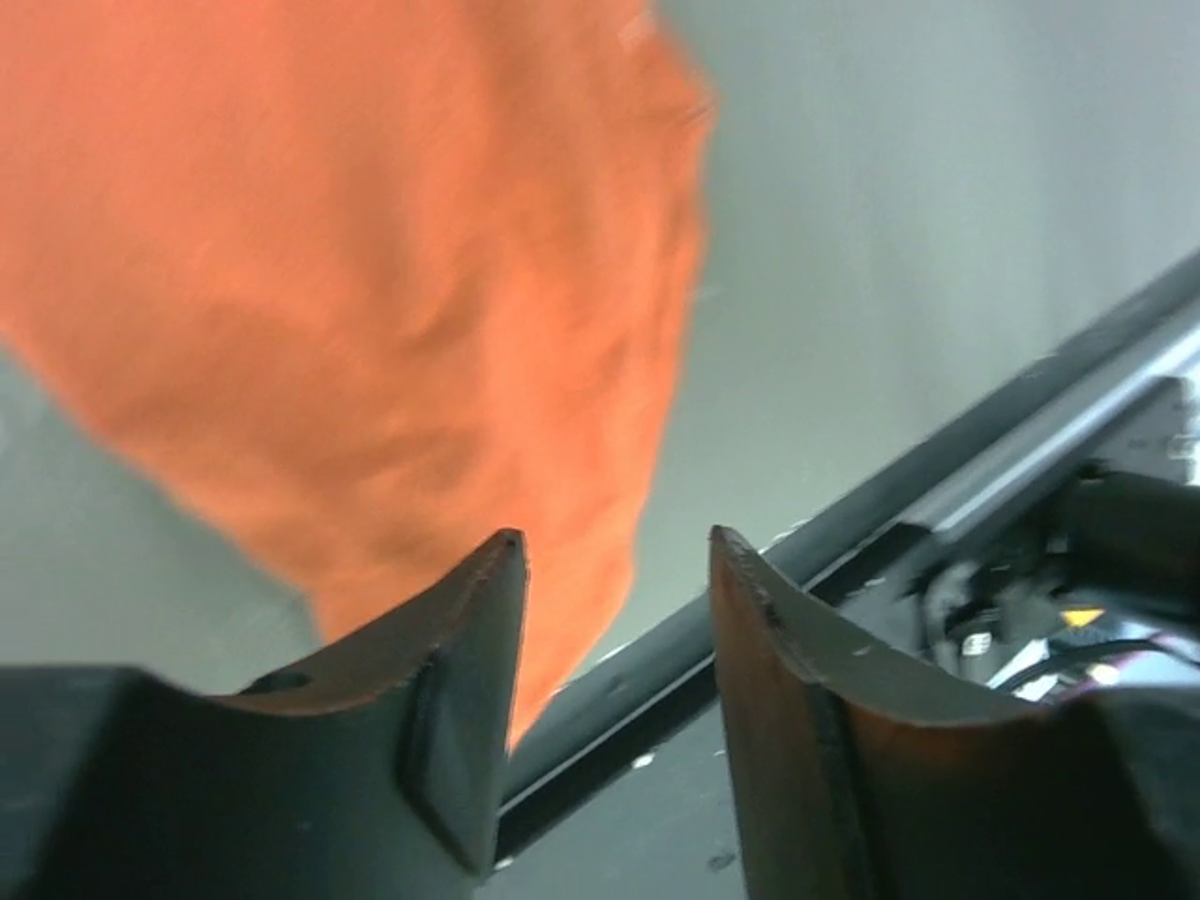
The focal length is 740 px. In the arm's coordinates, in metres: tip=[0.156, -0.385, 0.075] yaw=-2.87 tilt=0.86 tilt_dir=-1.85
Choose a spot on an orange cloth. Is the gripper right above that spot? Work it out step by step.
Orange cloth: at (347, 263)
Where the gripper would land: (504, 491)
Offset right in the picture ≈ -0.038 m
Offset up in the picture ≈ 0.058 m
Picture right, in the arm's axes = (cos(yaw), sin(yaw)) = (cos(-2.87), sin(-2.87)) = (-0.963, -0.268)
Picture up, in the arm's axes = (-sin(yaw), cos(yaw)) = (0.268, -0.963)
Move = offset right * picture right + offset up * picture up = -0.038 * (-0.963, -0.268) + 0.058 * (0.268, -0.963) = (0.052, -0.046) m
Goal = tip + move = (0.156, -0.385) + (0.052, -0.046) = (0.208, -0.431) m
Length of the move = sqrt(0.052^2 + (-0.046)^2) = 0.069 m
Lined up (within 0.02 m)? 0.069 >= 0.02, so no
